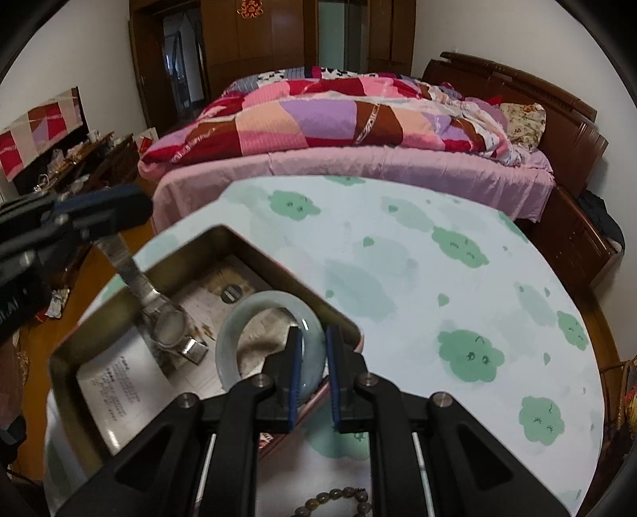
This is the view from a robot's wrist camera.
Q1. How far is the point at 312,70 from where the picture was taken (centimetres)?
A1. 144.7 cm

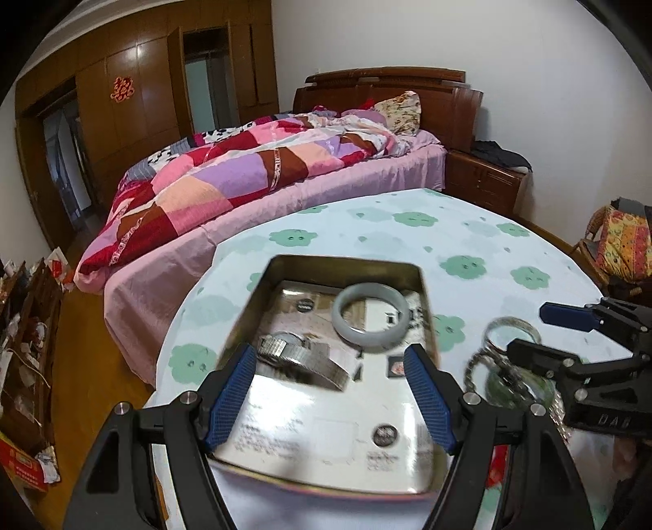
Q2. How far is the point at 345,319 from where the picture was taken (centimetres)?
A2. 23.9 cm

